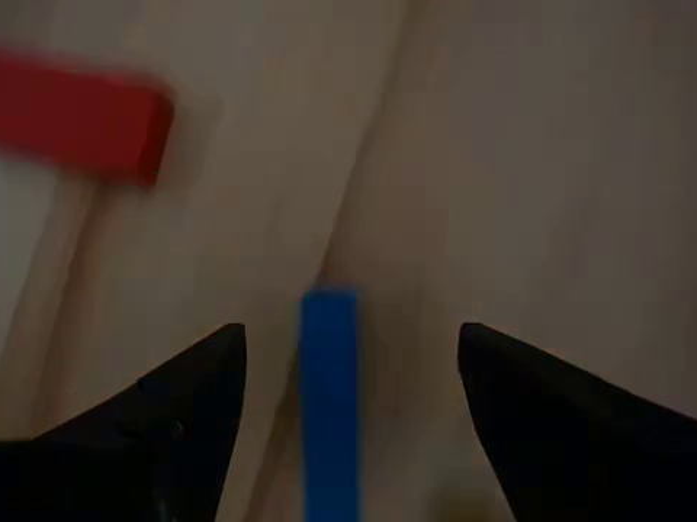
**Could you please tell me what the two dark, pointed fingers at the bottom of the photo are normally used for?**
They are normally used for gripping and picking up objects.

**For this image, determine the depth of the surface at <507, 476>.**
8.8 centimeters from the camera.

**What's the camera depth reading for the blue bar near <328, 399>?**
Around 14.0 centimeters.

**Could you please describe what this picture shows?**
This dim, slightly blurry picture shows a blue bar between two dark gripper fingers and a red block at the upper left, all over a pale brown, wood-like surface.

**How much distance separates the camera from the surface at <60, 171>?**
The surface at <60, 171> sits about 14.9 centimeters away.

**distance from camera to the red block near <64, 115>?**
Close to 13.7 centimeters.

